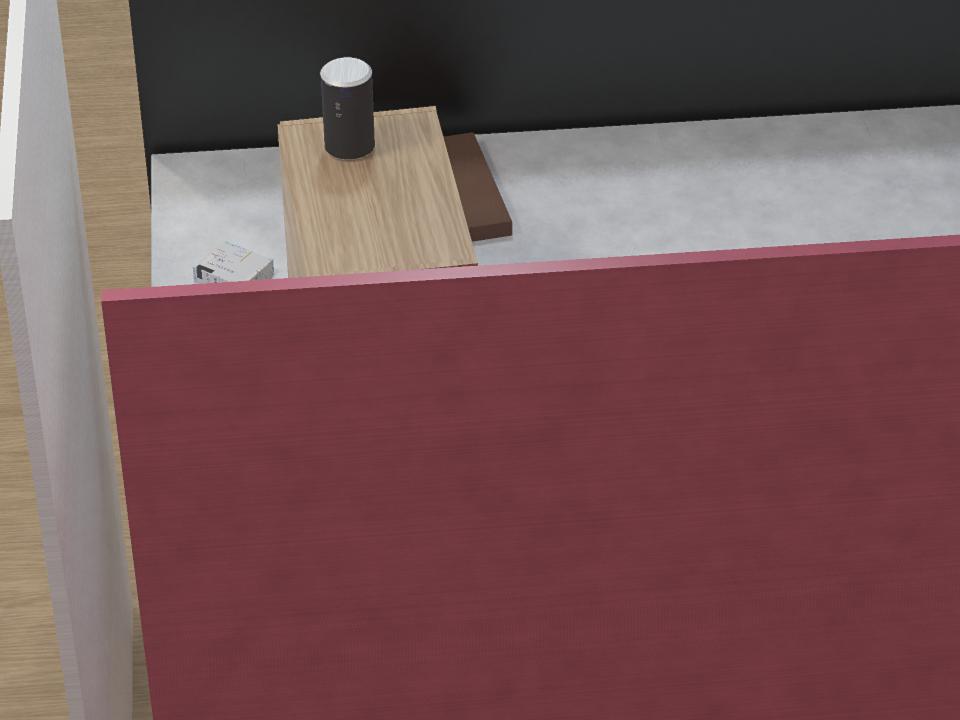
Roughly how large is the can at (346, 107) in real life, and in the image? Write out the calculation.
Physical span: about 13.3 cm
Opposite edges: (345, 58), (349, 160)
Span in pixels = sqrt((349 - 345)^2 + (160 - 58)^2) = 102 px
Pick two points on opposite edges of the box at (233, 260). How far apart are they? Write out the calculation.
Physical span: about 10.1 cm
Opposite edges: (197, 263), (269, 258)
Span in pixels = sqrt((269 - 197)^2 + (263 - 258)^2) = 72 px
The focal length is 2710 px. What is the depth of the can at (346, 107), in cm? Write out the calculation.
Depth = focal length * physical span / span in pixels = 2710 * 13.3 / 102 = 353.4 cm
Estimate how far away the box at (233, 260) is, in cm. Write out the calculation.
Depth = focal length * physical span / span in pixels = 2710 * 10.1 / 72 = 380.2 cm
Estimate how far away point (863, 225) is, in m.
3.898
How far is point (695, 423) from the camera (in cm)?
312.3
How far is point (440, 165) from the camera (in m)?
3.522
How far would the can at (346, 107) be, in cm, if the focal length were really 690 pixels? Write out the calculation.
Depth = focal length * physical span / span in pixels = 690 * 13.3 / 102 = 90.0 cm
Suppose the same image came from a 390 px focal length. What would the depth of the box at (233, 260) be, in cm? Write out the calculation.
Depth = focal length * physical span / span in pixels = 390 * 10.1 / 72 = 54.7 cm
